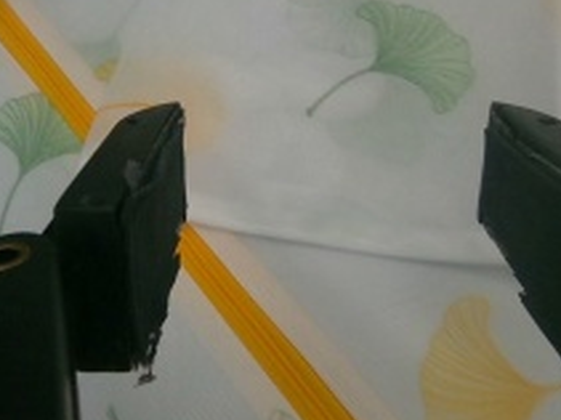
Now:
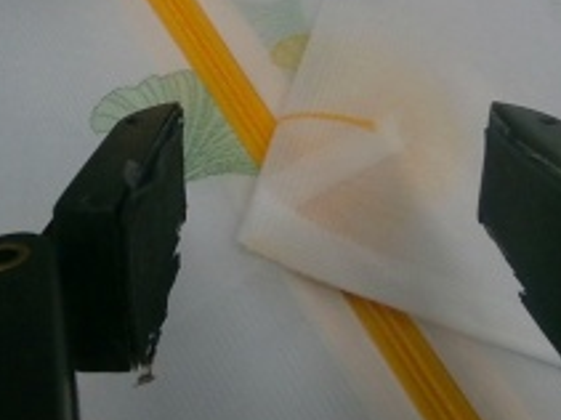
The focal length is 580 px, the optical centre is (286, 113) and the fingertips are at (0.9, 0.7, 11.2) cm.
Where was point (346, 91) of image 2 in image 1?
[146, 88]
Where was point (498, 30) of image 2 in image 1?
[250, 36]
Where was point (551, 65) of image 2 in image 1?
[286, 53]
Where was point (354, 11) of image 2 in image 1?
[153, 37]
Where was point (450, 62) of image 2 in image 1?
[217, 60]
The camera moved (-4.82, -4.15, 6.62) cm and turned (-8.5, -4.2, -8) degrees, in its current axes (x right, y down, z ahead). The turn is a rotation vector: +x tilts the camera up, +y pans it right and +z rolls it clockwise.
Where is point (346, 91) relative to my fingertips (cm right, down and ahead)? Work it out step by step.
Same point in image 1: (146, 88)
Lens distortion: small
Without the rotation = (146, 88) rotated by (8.5, 4.2, 8) degrees = (199, -15)
Parallax in x = 199 - 346 = -147 px
Pixels from centre = 199 - 286 = -87 px
Depth = (focal length * move right - pixels from centre * move ahead) / parallax = (580 * (-4.82) - (-87) * 6.62) / (-147) = (-2795.6 - (-575.94)) / (-147) = -2219.66 / (-147) = 15.1 cm
Right of the camera = (x - centre x) * depth / focal length = (346 - 286) * 15.1 / 580 = 1.6 cm
Down from the camera = (y - centre y) * depth / focal length = (91 - 113) * 15.1 / 580 = -0.6 cm
From the fingertips = (right, down, depth) - fingertips = (1.6, -0.6, 15.1) - (0.9, 0.7, 11.2) = (0.7, -1.3, 3.9) cm
If I closed now, would that point be between the fingertips? no
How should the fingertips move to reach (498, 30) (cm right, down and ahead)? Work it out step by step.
Same point in image 1: (250, 36)
Lens distortion: small
Without the rotation = (250, 36) rotated by (8.5, 4.2, 8) degrees = (310, -55)
Parallax in x = 310 - 498 = -188 px
Pixels from centre = 310 - 286 = 24 px
Depth = (focal length * move right - pixels from centre * move ahead) / parallax = (580 * (-4.82) - 24 * 6.62) / (-188) = (-2795.6 - 158.88) / (-188) = -2954.48 / (-188) = 15.7 cm
Right of the camera = (x - centre x) * depth / focal length = (498 - 286) * 15.7 / 580 = 5.7 cm
Down from the camera = (y - centre y) * depth / focal length = (30 - 113) * 15.7 / 580 = -2.2 cm
From the fingertips = (right, down, depth) - fingertips = (5.7, -2.2, 15.7) - (0.9, 0.7, 11.2) = (4.8, -2.9, 4.5) cm
If I closed now, would that point be between the fingertips? no
